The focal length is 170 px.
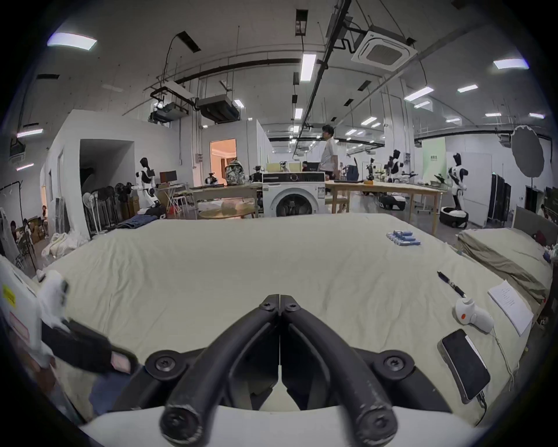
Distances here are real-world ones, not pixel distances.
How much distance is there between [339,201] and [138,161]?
18.489ft

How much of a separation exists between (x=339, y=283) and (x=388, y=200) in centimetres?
423.8

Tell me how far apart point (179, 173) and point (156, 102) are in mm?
2949

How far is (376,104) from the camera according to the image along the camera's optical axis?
5.37 metres

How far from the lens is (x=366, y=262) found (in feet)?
1.57

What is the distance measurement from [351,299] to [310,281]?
11.9 centimetres

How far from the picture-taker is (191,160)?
17.904 ft

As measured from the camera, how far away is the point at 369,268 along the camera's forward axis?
1.456ft

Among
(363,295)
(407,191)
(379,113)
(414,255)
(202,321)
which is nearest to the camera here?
(202,321)

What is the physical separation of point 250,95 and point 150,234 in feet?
29.61

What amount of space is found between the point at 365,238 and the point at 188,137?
686.4cm

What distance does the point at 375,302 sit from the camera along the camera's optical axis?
31.2 cm

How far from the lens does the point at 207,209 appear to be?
2137mm

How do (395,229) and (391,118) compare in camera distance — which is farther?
(391,118)

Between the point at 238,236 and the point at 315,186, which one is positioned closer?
the point at 238,236

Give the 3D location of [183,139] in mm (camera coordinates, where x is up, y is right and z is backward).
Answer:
(3256, -3703, -5220)

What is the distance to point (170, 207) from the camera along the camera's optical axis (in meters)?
4.13

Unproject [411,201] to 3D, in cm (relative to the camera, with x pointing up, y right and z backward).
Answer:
(35.2, 211.4, -208.2)

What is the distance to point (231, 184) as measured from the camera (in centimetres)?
176.1

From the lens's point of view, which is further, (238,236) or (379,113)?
(379,113)

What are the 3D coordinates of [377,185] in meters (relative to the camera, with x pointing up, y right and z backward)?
(0.391, 1.012, -1.479)

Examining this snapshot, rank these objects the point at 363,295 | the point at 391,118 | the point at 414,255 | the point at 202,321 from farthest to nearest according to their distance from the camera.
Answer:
the point at 391,118 > the point at 414,255 > the point at 363,295 > the point at 202,321

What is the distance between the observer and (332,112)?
24.931 feet
